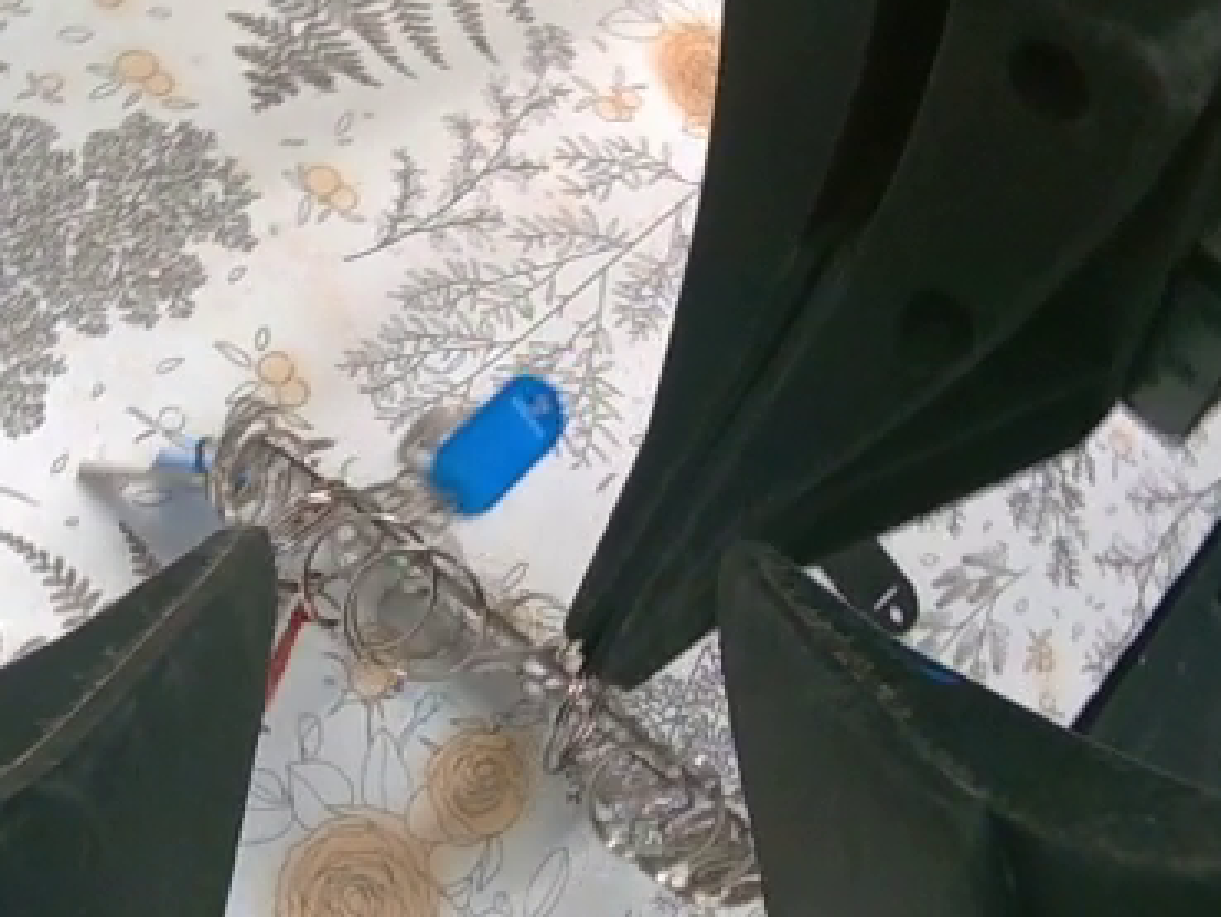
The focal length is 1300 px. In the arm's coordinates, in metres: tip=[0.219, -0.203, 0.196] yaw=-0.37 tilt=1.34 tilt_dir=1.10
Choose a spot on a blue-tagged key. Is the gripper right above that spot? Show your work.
Blue-tagged key: pixel (517, 425)
Going straight down, the gripper lands at: (185, 790)
Offset right in the image ≈ 0.076 m
Offset up in the image ≈ 0.102 m
Image right, in the arm's axes = (cos(yaw), sin(yaw)) = (cos(-0.37), sin(-0.37)) = (0.932, -0.362)
Image up, in the arm's axes = (-sin(yaw), cos(yaw)) = (0.362, 0.932)
Move = offset right × image right + offset up × image up = 0.076 × (0.932, -0.362) + 0.102 × (0.362, 0.932) = (0.108, 0.068) m
Goal = tip + move = (0.219, -0.203) + (0.108, 0.068) = (0.327, -0.135) m
Length of the move = √(0.108² + 0.068²) = 0.128 m
Lined up (within 0.02 m)? 0.128 ≥ 0.02, so no
